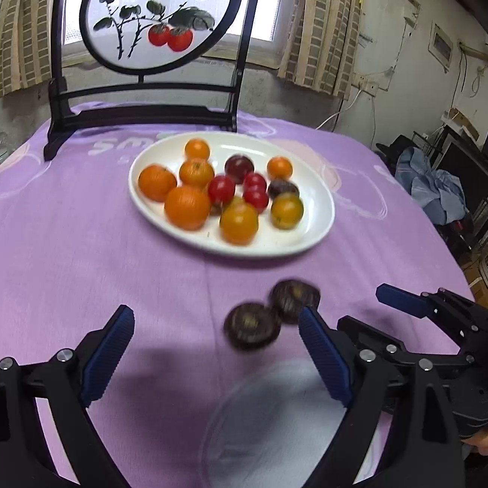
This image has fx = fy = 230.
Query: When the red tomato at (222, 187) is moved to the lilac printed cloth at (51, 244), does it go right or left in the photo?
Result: Left
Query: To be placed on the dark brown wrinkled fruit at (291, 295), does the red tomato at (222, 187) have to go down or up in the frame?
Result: Down
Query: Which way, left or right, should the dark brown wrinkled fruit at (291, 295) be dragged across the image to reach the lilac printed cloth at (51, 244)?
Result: Left
